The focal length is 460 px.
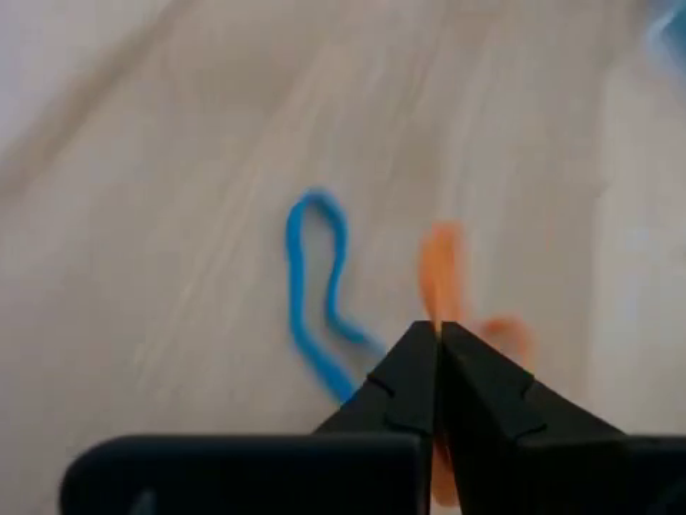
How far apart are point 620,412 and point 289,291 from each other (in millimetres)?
120

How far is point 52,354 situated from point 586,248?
7.10 inches

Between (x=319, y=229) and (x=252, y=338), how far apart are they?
40mm

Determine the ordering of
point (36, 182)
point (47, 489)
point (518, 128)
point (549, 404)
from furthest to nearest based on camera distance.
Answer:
point (518, 128)
point (36, 182)
point (47, 489)
point (549, 404)

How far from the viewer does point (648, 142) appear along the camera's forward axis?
22.4 cm

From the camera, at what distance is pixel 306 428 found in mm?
122

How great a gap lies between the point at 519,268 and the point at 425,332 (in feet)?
0.273

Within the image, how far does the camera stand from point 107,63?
0.501ft

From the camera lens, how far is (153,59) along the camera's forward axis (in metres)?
0.158

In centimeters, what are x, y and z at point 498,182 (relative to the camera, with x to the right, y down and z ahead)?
(6.2, -3.0, 18.0)

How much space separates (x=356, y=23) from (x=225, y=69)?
0.065 m

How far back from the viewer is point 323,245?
146 millimetres

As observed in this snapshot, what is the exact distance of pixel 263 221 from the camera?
0.473 feet

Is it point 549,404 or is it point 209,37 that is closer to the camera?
point 549,404

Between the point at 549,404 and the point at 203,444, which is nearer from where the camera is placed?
the point at 203,444

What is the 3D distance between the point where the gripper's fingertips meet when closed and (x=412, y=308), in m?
0.038

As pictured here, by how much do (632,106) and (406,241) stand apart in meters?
0.172

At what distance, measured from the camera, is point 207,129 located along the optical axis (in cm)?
15.3

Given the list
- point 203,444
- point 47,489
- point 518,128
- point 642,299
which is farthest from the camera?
point 518,128

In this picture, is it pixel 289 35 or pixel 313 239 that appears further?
pixel 289 35

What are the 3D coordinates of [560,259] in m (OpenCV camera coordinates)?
(0.085, 0.001, 0.172)

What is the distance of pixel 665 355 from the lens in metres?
0.166

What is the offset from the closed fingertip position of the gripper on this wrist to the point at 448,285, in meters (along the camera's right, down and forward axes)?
(0.014, -0.010, 0.045)

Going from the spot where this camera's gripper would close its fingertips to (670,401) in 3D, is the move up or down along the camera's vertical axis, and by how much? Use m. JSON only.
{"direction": "down", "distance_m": 0.034}

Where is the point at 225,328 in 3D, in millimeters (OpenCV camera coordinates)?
(-31, 19, 127)

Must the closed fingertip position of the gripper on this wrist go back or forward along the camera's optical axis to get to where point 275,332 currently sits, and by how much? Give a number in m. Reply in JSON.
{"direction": "forward", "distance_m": 0.023}

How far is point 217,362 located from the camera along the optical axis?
0.123 metres
